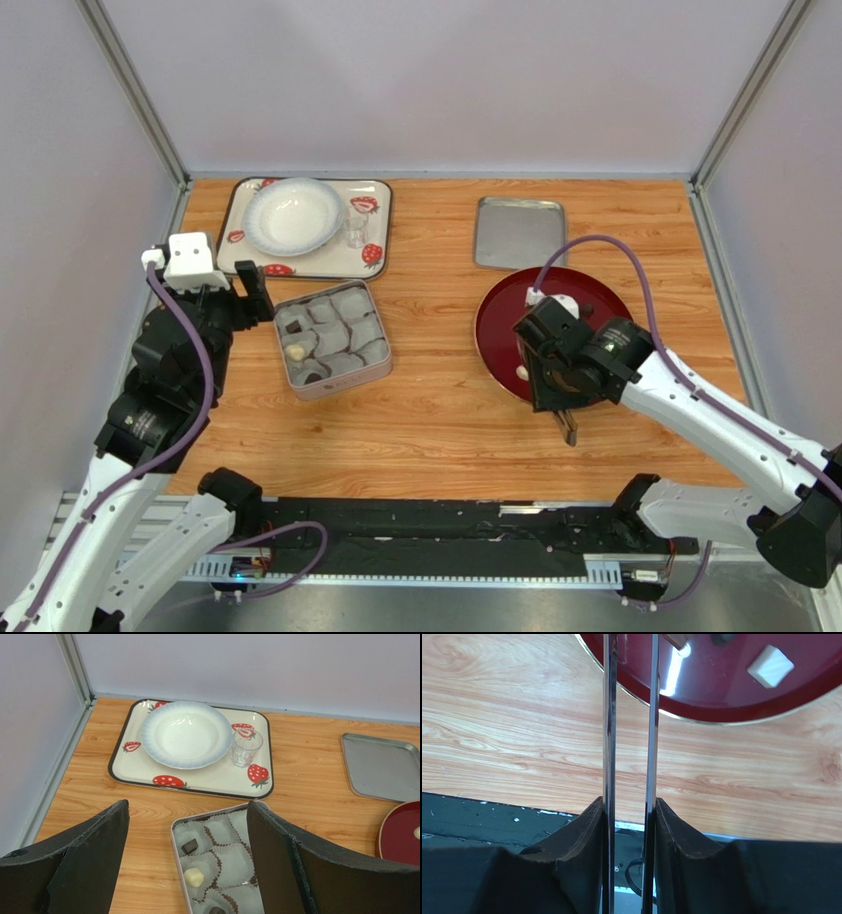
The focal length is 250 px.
Q1. From the tips of the fingers, how far is it to the strawberry tray at (x=129, y=765)?
A1. 43.2 centimeters.

